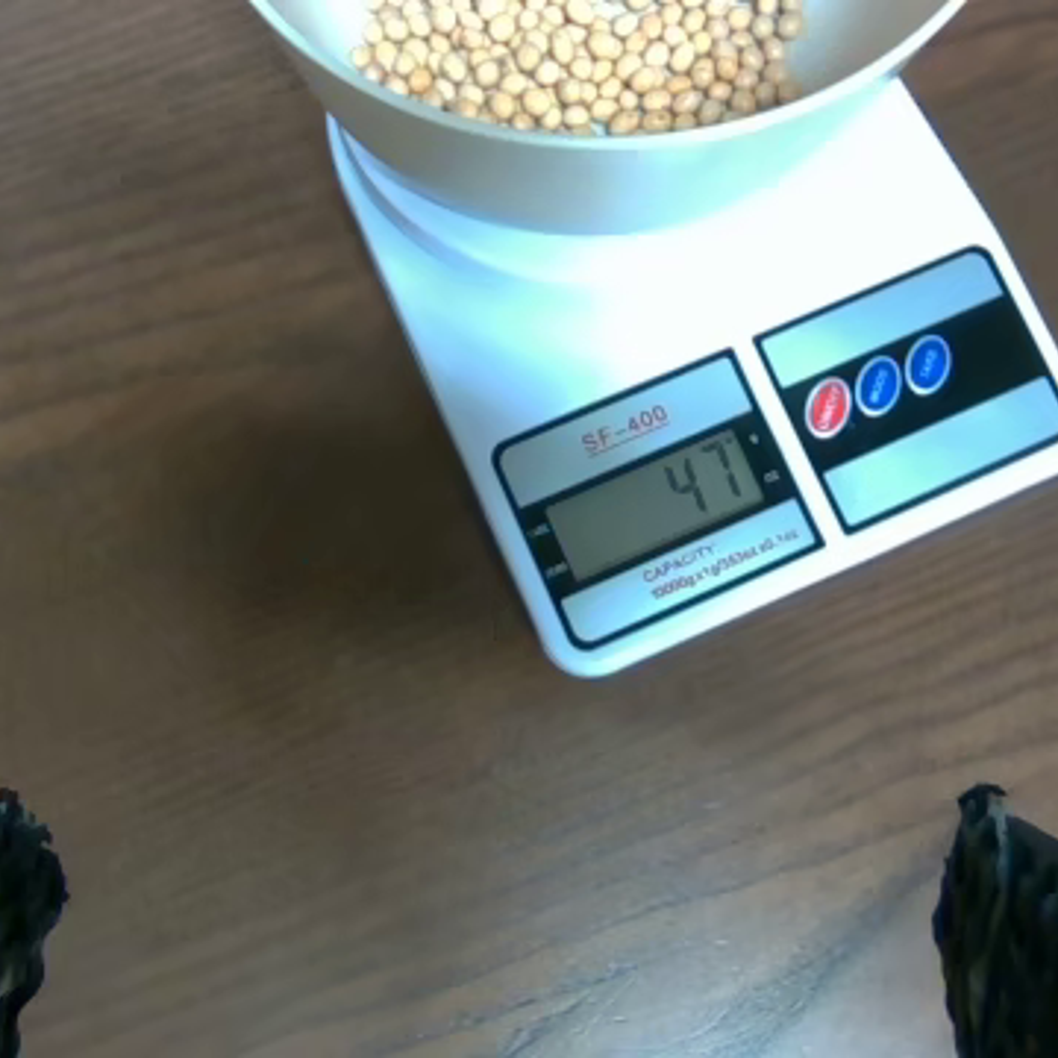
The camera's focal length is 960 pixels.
Which way should the gripper drift, left or right, to bump into the scale at (747, 386)?
Answer:
Right.
Which way would a fan aimed from the blue MODE button at (930, 357) at the grey display push the air, left or right as seen by the camera?
Answer:
Left.
Is the blue MODE button at (930, 357) closer to the image's left edge than to its right edge?
Answer:
No.
After turning this image 90 degrees to the left, is the scale at (747, 386) in the top or bottom half?
Answer:
Top.
